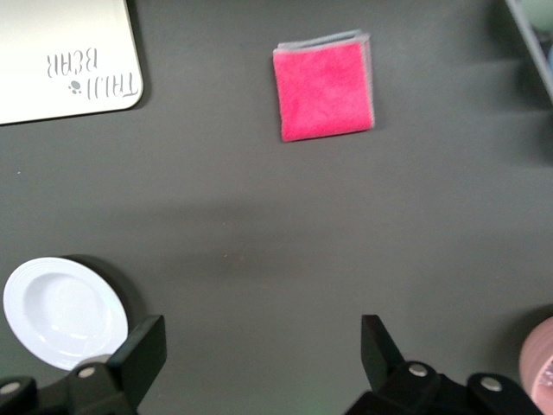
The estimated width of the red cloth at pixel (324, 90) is 12.3 cm.
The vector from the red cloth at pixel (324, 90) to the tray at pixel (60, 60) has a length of 37.7 cm.
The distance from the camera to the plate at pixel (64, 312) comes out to 58.8 cm.
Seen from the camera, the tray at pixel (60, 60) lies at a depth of 47.2 cm.
